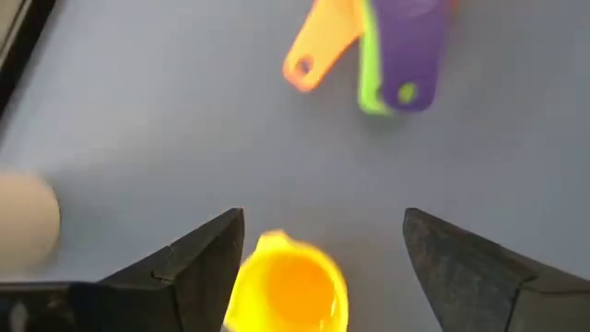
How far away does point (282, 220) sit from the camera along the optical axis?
25.6 cm

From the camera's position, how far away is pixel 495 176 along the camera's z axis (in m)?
0.22

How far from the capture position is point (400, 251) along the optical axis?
23.3 cm

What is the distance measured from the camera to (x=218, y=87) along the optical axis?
11.01 inches

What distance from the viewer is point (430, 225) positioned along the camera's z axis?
0.294 ft

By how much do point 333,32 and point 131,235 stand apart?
0.852ft

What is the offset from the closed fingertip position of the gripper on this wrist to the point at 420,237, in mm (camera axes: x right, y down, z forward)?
(29, 2, -16)

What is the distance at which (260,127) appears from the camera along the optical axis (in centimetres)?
26.7

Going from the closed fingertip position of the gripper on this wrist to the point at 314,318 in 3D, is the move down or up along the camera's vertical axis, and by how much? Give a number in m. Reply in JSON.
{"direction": "down", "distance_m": 0.090}

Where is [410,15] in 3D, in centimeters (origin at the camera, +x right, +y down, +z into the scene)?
(6.7, -9.2, 17.7)

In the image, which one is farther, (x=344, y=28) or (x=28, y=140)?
(x=28, y=140)

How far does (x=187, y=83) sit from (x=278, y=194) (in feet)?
0.46

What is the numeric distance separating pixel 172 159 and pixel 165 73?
87 millimetres

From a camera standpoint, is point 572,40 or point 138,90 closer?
point 572,40

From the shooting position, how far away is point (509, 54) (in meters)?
0.22

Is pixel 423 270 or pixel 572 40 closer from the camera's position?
pixel 423 270

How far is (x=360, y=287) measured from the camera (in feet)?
0.78

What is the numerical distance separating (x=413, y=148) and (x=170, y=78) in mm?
236

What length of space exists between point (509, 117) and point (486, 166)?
4.0 centimetres

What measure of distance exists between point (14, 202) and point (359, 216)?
0.32 meters

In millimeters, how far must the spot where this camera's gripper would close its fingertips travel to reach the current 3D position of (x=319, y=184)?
142

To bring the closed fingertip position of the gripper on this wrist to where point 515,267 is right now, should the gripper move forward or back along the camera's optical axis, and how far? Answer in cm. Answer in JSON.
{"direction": "back", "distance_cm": 4.6}

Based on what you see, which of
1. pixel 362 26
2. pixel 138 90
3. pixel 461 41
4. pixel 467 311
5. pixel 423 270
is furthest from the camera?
pixel 138 90

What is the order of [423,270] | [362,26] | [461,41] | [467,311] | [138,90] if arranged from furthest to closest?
[138,90] → [461,41] → [362,26] → [423,270] → [467,311]

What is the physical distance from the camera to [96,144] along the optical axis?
0.31 m

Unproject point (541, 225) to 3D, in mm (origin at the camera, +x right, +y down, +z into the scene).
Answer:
(175, 40, 212)

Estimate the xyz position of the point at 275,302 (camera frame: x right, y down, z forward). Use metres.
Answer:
(-0.017, 0.100, 0.224)
